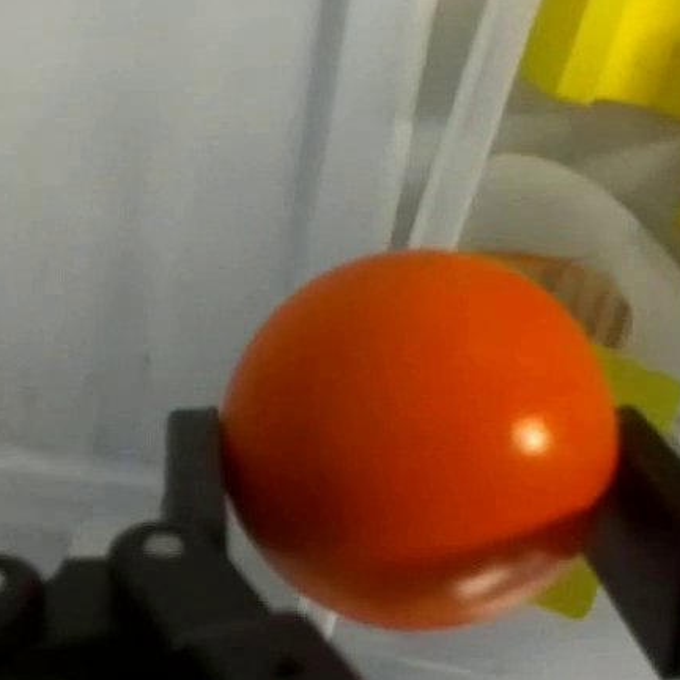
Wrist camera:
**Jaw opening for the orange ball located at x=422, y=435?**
0.050m

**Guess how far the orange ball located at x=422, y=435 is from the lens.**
0.139m

